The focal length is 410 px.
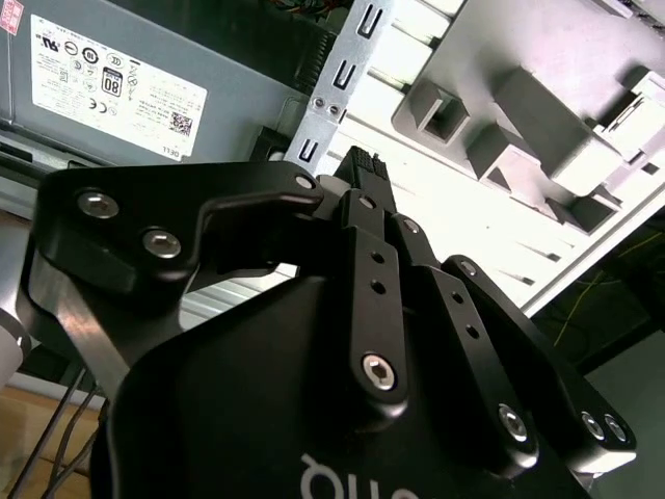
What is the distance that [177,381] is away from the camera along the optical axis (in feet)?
0.196

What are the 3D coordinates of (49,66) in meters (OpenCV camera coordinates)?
(-0.129, -0.084, 0.187)

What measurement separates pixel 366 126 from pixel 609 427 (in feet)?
1.009

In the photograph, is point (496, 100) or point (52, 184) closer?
point (52, 184)

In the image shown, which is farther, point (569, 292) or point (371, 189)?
point (569, 292)

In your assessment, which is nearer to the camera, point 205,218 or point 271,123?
point 205,218

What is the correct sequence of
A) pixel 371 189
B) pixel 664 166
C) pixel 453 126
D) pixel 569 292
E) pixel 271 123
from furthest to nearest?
1. pixel 569 292
2. pixel 664 166
3. pixel 453 126
4. pixel 271 123
5. pixel 371 189

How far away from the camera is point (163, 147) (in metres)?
0.209

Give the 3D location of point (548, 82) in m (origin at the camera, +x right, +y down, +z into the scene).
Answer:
(0.173, -0.132, 0.325)

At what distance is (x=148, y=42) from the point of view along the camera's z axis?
17.9cm

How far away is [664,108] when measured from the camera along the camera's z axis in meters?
0.322

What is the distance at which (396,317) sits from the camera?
0.085 metres

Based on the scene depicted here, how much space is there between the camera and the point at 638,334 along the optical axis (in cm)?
166.0

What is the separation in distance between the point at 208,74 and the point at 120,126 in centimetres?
5.5

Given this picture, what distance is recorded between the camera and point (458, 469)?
0.231 ft

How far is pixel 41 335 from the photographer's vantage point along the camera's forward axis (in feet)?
0.289

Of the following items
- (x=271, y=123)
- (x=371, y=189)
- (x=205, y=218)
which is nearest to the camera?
(x=205, y=218)

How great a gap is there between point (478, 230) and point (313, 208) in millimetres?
345

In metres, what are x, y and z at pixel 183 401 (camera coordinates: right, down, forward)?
(-0.021, 0.022, 0.058)

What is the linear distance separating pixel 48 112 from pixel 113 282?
17.8 centimetres

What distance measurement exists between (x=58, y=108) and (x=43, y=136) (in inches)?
0.78

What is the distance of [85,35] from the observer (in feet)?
0.585

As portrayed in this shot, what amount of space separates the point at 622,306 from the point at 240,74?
73.56 inches
